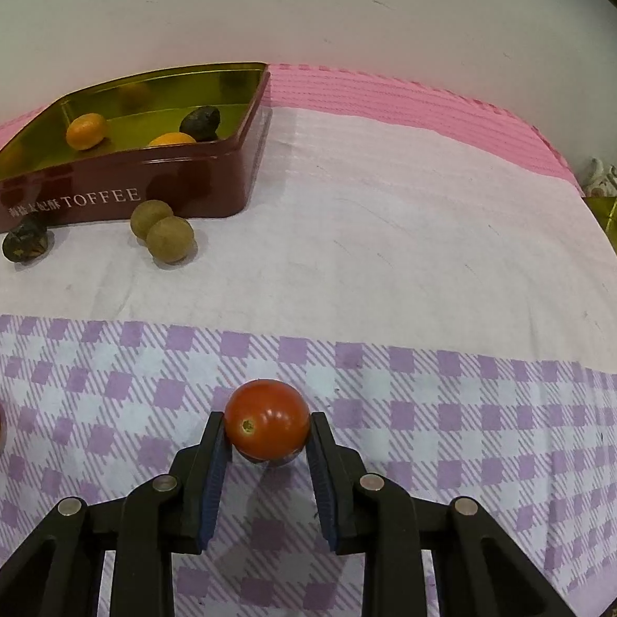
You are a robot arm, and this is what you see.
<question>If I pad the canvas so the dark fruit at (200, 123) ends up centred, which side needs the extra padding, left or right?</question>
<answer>left</answer>
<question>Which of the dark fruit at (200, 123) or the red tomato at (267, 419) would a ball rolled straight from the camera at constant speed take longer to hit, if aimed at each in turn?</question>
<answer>the dark fruit</answer>
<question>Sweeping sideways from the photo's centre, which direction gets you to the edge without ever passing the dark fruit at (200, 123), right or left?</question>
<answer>right</answer>
